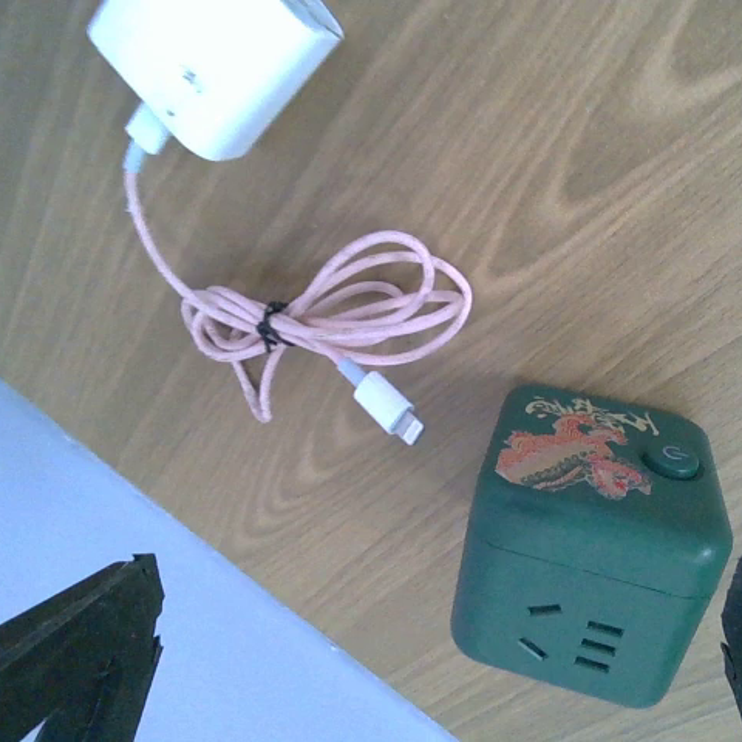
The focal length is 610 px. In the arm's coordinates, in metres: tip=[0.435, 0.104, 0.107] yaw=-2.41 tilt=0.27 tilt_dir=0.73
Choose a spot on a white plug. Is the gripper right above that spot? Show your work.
White plug: pixel (215, 68)
Going straight down, the gripper lands at: (524, 357)
Error right in the image ≈ -0.069 m
Error up in the image ≈ 0.077 m
Image right, in the arm's axes = (cos(yaw), sin(yaw)) = (cos(-2.41), sin(-2.41)) = (-0.744, -0.668)
Image up, in the arm's axes = (-sin(yaw), cos(yaw)) = (0.668, -0.744)
Move = error right * image right + error up * image up = -0.069 * (-0.744, -0.668) + 0.077 * (0.668, -0.744) = (0.103, -0.011) m
Goal = tip + move = (0.435, 0.104) + (0.103, -0.011) = (0.538, 0.093) m
Distance to move = sqrt(0.103^2 + (-0.011)^2) = 0.104 m
Lined up (within 0.02 m)? 0.104 >= 0.02, so no
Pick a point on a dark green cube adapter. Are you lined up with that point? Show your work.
Dark green cube adapter: pixel (600, 537)
Going straight down, the gripper lands at: (524, 357)
Error right in the image ≈ 0.025 m
Error up in the image ≈ -0.016 m
Image right, in the arm's axes = (cos(yaw), sin(yaw)) = (cos(-2.41), sin(-2.41)) = (-0.744, -0.668)
Image up, in the arm's axes = (-sin(yaw), cos(yaw)) = (0.668, -0.744)
Move = error right * image right + error up * image up = 0.025 * (-0.744, -0.668) + (-0.016) * (0.668, -0.744) = (-0.029, -0.005) m
Goal = tip + move = (0.435, 0.104) + (-0.029, -0.005) = (0.406, 0.099) m
Distance to move = sqrt((-0.029)^2 + (-0.005)^2) = 0.029 m
Lined up (within 0.02 m)? 0.029 >= 0.02, so no
